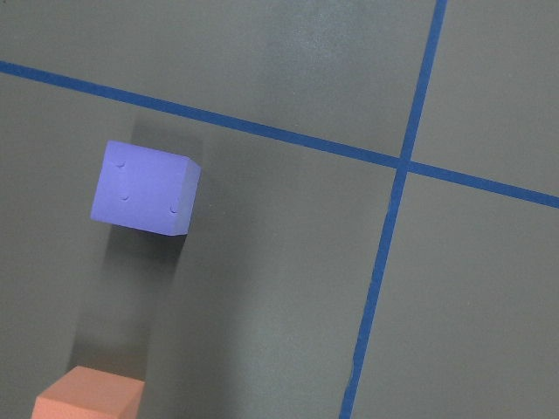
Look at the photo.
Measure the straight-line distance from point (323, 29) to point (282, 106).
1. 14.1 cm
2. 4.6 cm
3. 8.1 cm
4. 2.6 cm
3
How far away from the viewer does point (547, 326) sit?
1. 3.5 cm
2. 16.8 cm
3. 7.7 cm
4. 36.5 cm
4
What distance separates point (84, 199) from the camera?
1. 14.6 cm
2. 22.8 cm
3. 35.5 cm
3
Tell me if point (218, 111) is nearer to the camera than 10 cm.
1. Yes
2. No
2
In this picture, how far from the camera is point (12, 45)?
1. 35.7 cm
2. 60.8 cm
1
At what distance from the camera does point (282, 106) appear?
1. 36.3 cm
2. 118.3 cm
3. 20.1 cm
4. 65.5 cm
1
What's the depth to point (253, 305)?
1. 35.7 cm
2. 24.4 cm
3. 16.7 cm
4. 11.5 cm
1
